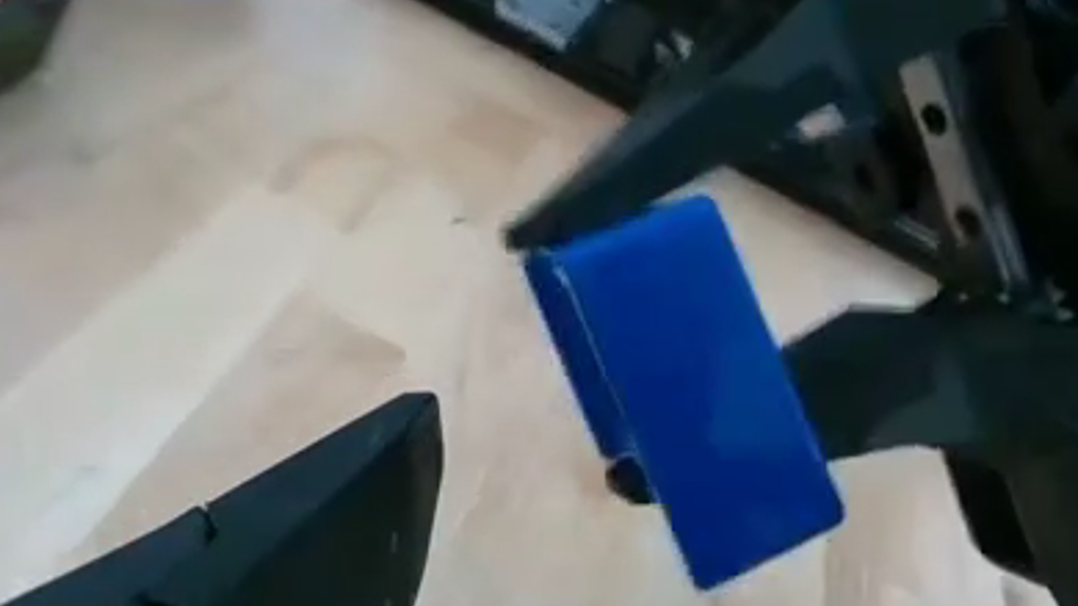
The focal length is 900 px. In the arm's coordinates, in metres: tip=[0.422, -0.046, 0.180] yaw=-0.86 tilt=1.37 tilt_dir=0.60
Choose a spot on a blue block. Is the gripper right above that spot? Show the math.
Blue block: pixel (667, 350)
Going straight down, the gripper lands at: (716, 422)
Gap right in the picture ≈ -0.008 m
Gap up in the picture ≈ 0.006 m
Picture right, in the arm's axes = (cos(yaw), sin(yaw)) = (cos(-0.86), sin(-0.86)) = (0.652, -0.758)
Picture up, in the arm's axes = (-sin(yaw), cos(yaw)) = (0.758, 0.652)
Move = gap right * picture right + gap up * picture up = -0.008 * (0.652, -0.758) + 0.006 * (0.758, 0.652) = (-0.001, 0.010) m
Goal = tip + move = (0.422, -0.046) + (-0.001, 0.010) = (0.421, -0.036) m
Length of the move = sqrt((-0.001)^2 + 0.010^2) = 0.010 m
Lined up (within 0.02 m)? 0.010 < 0.02, so yes
